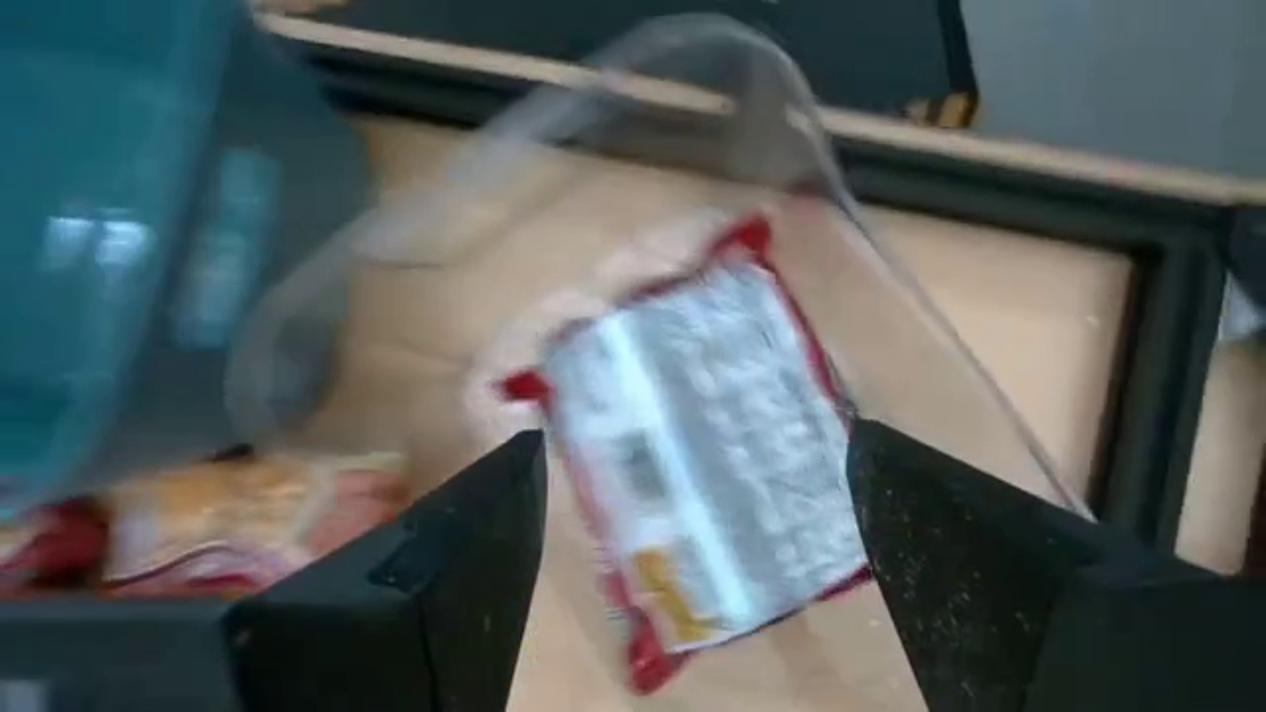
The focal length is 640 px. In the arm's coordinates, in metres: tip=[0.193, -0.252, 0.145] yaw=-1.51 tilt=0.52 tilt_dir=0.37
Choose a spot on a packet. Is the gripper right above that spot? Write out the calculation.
Packet: pixel (683, 386)
Going straight down, the gripper lands at: (723, 457)
Gap right in the image ≈ -0.014 m
Gap up in the image ≈ 0.025 m
Image right, in the arm's axes = (cos(yaw), sin(yaw)) = (cos(-1.51), sin(-1.51)) = (0.061, -0.998)
Image up, in the arm's axes = (-sin(yaw), cos(yaw)) = (0.998, 0.061)
Move = gap right · image right + gap up · image up = -0.014 · (0.061, -0.998) + 0.025 · (0.998, 0.061) = (0.024, 0.015) m
Target = tip + move = (0.193, -0.252) + (0.024, 0.015) = (0.217, -0.237) m
Distance to move = √(0.024² + 0.015²) = 0.028 m
Lined up (within 0.02 m)? 0.028 ≥ 0.02, so no
